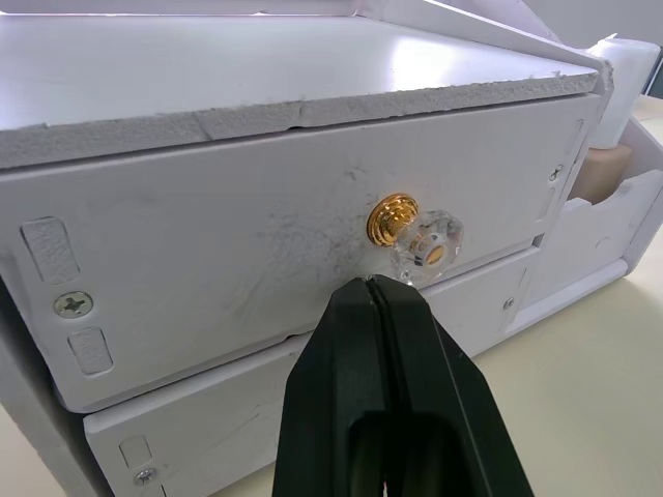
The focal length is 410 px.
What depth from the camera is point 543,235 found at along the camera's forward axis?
144mm

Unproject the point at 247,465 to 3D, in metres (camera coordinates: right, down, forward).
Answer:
(-0.025, 0.065, 0.119)

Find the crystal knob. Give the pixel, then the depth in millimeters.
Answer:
[414,234], 91 millimeters

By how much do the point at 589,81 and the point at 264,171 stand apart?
0.10 meters

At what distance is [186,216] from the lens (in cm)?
6.8

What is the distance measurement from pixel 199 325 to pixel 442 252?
5.5 cm

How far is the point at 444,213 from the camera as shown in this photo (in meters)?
0.10

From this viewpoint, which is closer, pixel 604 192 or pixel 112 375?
pixel 112 375

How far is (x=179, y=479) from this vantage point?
108 mm

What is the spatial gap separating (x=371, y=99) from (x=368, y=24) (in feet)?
0.39

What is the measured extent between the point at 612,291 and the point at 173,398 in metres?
0.23

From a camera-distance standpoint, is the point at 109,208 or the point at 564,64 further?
the point at 564,64

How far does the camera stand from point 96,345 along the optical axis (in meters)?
0.07

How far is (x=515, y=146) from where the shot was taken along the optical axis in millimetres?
106

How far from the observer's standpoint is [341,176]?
81 mm

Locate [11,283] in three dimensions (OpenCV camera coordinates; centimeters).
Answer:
(-4.8, 0.6, 6.1)

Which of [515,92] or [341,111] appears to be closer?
[341,111]

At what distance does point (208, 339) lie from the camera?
0.09 m
